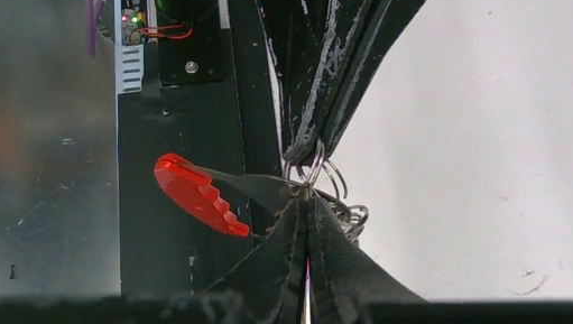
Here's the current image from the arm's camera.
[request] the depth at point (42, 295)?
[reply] approx. 464 millimetres
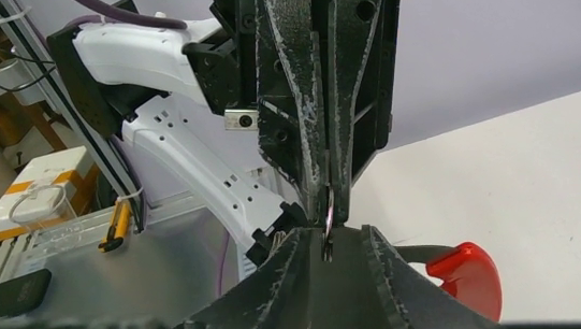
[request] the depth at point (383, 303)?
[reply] approx. 88 millimetres
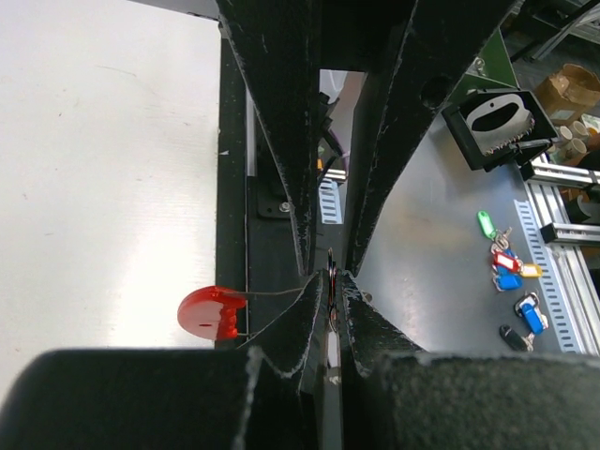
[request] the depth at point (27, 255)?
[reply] approx. 428 millimetres
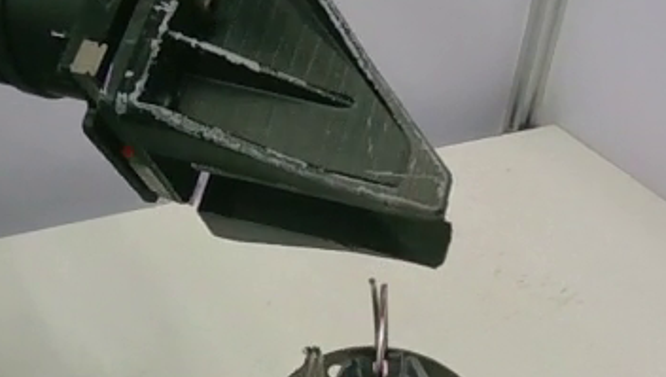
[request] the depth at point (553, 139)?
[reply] approx. 982 millimetres
